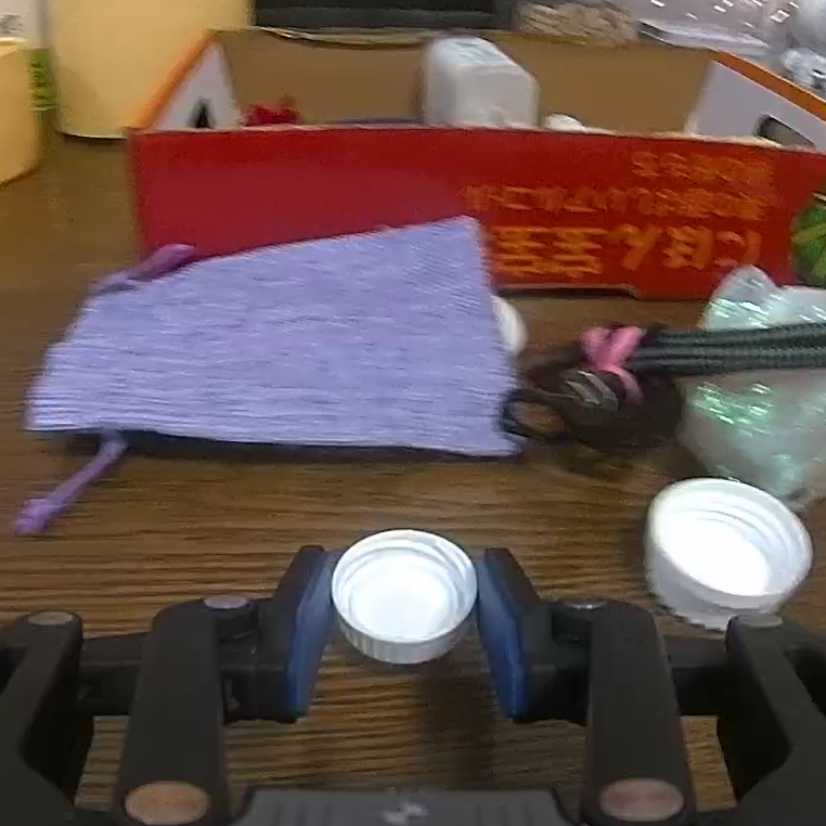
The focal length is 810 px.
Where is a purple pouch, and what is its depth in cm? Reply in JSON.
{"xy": [348, 340], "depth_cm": 24.5}
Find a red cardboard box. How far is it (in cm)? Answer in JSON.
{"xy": [715, 169], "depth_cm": 28.2}
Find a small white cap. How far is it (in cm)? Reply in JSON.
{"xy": [727, 551], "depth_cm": 18.2}
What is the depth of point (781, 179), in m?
0.287
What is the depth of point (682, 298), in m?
0.316
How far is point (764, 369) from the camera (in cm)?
19.4
